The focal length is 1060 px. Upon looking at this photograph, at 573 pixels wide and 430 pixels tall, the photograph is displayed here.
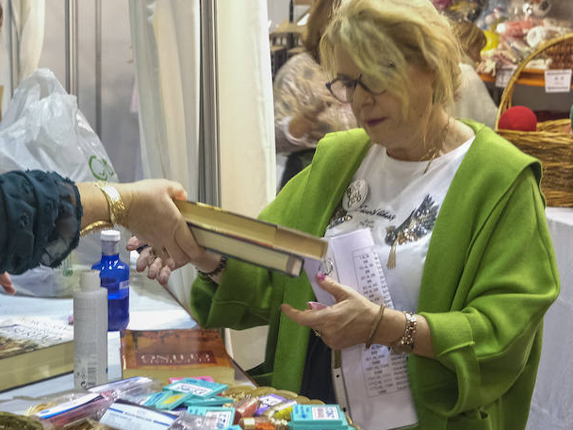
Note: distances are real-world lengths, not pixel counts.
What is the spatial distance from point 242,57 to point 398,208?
58 centimetres

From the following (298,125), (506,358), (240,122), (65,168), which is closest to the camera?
(506,358)

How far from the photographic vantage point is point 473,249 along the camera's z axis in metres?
1.95

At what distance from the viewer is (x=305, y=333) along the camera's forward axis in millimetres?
2109

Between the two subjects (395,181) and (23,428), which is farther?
(395,181)

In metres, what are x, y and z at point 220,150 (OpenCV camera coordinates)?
(-0.15, -0.15, 2.38)

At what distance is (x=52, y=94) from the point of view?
320cm

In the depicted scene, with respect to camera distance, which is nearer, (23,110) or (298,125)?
(23,110)

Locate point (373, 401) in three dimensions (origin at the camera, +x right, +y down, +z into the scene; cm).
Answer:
(16, 34, 195)

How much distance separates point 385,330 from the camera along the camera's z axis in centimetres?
185

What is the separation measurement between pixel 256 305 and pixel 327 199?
0.86ft

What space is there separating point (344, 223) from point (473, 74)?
8.04 feet

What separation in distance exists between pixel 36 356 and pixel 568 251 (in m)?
2.04

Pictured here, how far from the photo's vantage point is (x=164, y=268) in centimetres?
203

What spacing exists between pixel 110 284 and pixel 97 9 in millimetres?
4980

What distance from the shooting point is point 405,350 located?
6.17 feet

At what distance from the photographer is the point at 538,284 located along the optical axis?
1.93 meters

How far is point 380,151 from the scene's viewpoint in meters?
2.21

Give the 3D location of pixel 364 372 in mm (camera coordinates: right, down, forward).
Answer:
(141, 288, 1949)

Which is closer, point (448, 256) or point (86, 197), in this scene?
point (86, 197)

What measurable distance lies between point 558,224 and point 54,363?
2.06m

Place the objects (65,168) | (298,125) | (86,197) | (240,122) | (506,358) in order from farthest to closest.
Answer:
(298,125) > (65,168) > (240,122) > (506,358) > (86,197)

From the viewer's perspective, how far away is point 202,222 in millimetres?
1748
